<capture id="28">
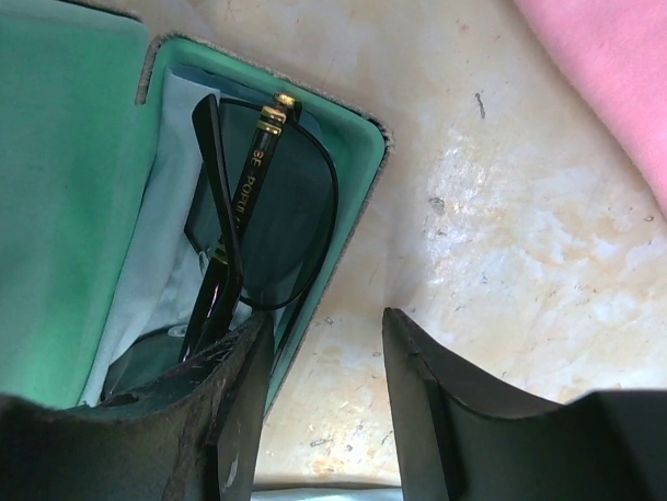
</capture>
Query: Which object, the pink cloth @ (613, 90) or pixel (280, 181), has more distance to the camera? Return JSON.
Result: {"answer": "pixel (280, 181)"}
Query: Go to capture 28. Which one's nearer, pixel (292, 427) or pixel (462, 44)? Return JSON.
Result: {"answer": "pixel (462, 44)"}
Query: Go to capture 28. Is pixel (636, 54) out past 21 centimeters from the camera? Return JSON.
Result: {"answer": false}
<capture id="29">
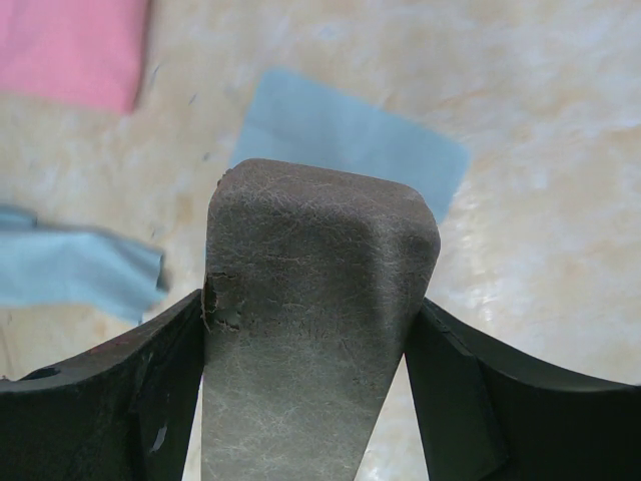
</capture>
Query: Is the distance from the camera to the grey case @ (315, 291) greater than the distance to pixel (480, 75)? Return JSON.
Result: {"answer": false}
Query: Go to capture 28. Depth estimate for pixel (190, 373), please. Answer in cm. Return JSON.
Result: {"answer_cm": 8.9}
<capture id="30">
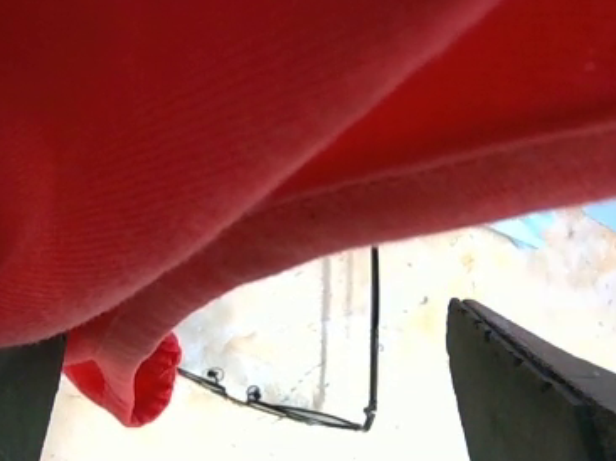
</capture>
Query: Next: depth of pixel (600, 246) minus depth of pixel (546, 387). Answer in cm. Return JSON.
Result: {"answer_cm": 35.3}
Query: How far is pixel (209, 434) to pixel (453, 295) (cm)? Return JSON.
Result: {"answer_cm": 16.8}
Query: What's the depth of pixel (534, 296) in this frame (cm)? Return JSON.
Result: {"answer_cm": 42.6}
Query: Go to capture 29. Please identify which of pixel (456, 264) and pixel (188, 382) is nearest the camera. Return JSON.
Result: {"answer": "pixel (188, 382)"}
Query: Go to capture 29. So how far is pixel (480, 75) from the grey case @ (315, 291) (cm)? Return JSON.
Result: {"answer_cm": 18.6}
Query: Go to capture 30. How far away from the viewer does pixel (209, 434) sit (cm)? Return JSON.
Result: {"answer_cm": 33.5}
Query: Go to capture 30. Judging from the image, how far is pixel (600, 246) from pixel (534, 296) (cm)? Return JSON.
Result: {"answer_cm": 6.6}
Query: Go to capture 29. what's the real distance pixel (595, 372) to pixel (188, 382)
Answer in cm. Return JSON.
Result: {"answer_cm": 26.1}
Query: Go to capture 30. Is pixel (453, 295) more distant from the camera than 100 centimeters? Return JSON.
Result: {"answer": false}
